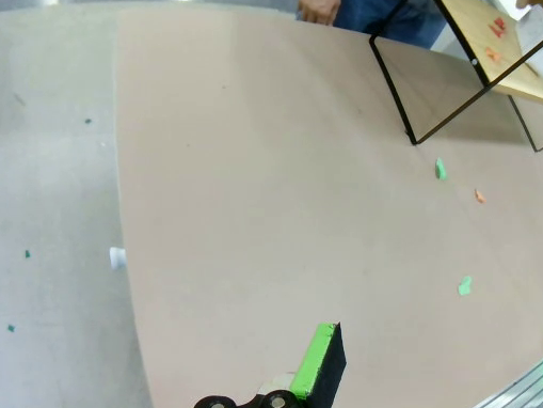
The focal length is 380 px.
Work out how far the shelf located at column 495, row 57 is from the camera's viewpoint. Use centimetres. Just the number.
47

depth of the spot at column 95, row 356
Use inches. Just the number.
36

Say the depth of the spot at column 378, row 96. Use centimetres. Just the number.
61

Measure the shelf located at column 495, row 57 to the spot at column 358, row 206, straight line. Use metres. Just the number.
0.31

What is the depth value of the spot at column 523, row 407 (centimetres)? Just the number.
53

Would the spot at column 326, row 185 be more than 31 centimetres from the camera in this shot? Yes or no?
Yes

